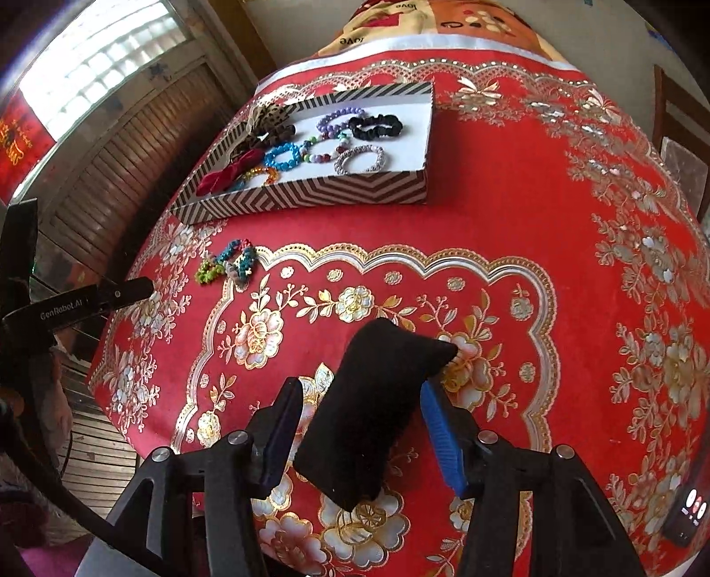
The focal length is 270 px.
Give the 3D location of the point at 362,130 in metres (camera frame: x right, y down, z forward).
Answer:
(0.006, -0.233, 0.288)

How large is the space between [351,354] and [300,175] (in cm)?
23.1

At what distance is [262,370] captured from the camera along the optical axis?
19.2 cm

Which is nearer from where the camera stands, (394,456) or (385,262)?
(394,456)

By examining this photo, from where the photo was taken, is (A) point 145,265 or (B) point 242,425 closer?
(B) point 242,425

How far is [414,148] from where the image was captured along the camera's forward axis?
24.4 centimetres

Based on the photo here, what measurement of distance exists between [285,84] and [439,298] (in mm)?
564

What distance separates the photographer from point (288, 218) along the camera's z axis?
0.25m

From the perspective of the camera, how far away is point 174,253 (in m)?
0.30

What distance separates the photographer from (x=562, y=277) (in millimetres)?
154

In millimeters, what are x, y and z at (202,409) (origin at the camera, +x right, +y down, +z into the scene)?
(-130, 80, 194)

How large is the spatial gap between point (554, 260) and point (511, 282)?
0.04 metres

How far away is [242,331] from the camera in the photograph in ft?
0.70

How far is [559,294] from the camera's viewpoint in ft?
0.49

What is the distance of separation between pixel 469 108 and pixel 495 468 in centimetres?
39.4

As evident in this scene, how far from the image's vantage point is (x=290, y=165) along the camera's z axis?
28.5cm

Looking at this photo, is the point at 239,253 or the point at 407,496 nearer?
the point at 407,496

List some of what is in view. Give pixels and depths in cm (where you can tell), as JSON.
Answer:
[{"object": "black velvet cushion", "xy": [377, 413], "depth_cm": 13.2}, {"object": "tray", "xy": [310, 195], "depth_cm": 22.7}, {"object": "phone", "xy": [687, 514]}]
